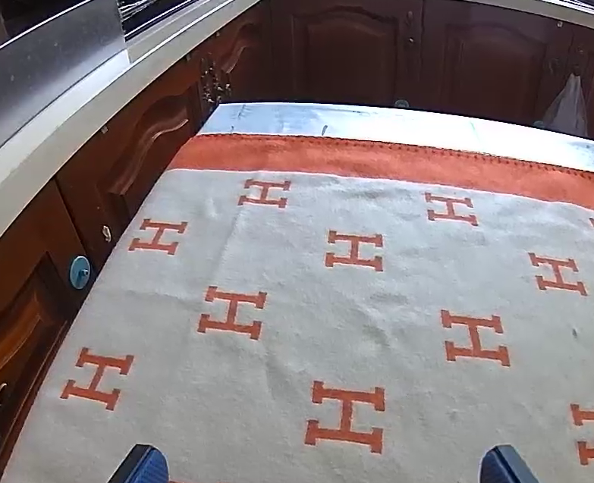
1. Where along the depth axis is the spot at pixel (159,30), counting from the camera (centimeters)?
63.2 cm.
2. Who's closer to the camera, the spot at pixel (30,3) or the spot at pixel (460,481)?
The spot at pixel (460,481) sits closer.
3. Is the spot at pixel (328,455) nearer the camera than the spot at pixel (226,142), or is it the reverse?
The spot at pixel (328,455) is nearer the lens.
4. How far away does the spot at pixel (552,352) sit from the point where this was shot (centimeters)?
Looks like 29.3 cm.
